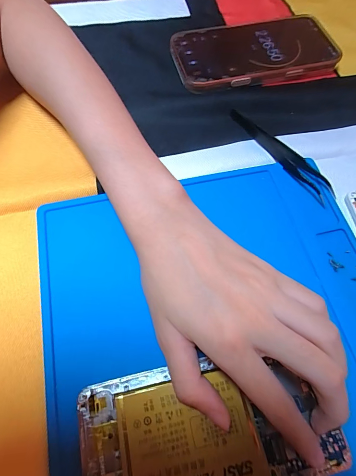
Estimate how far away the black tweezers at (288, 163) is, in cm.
24.1
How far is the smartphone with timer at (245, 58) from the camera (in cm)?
29.2
